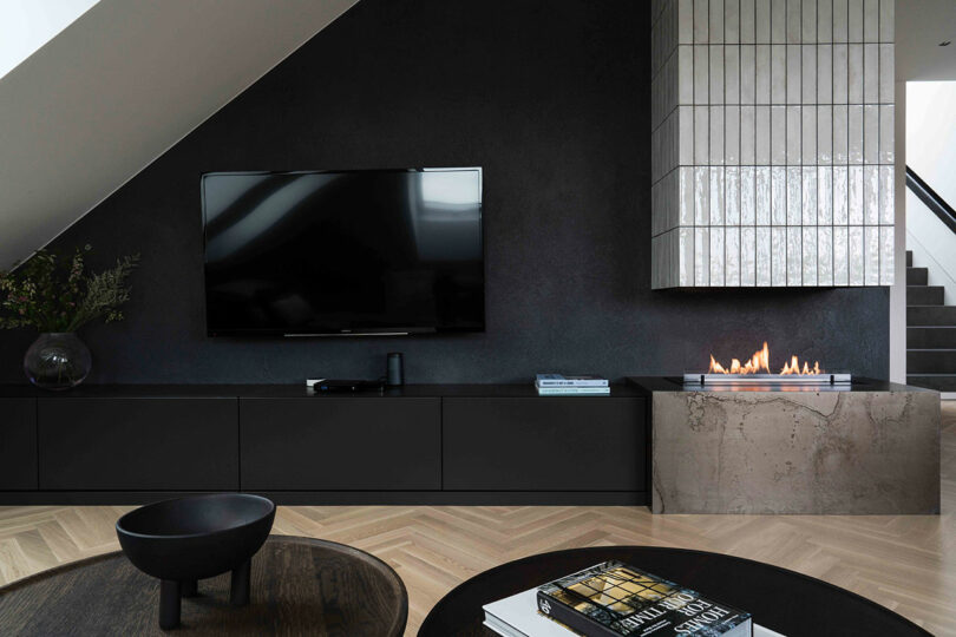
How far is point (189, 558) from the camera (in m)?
0.815
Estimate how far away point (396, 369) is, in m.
2.918
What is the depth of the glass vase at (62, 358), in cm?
279.1
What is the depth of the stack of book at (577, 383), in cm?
267.0
